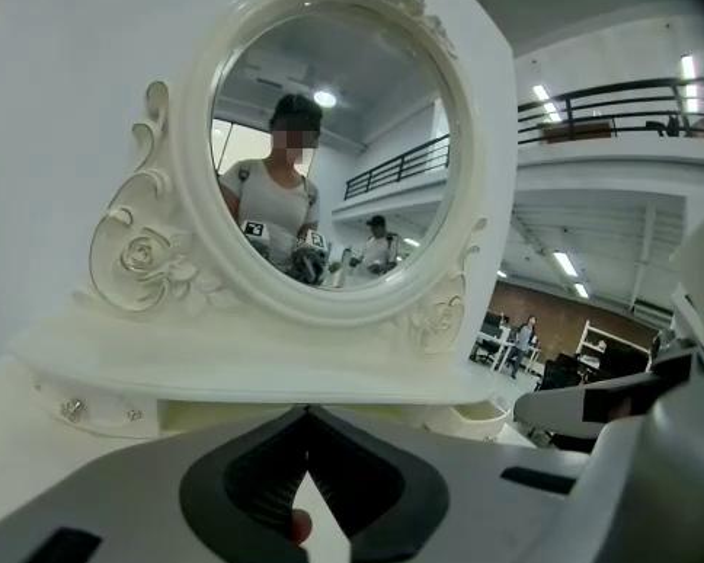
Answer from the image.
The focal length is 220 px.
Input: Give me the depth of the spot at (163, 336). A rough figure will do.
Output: 22 cm
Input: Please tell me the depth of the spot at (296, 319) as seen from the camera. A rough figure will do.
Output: 30 cm
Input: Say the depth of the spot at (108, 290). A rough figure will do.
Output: 18 cm
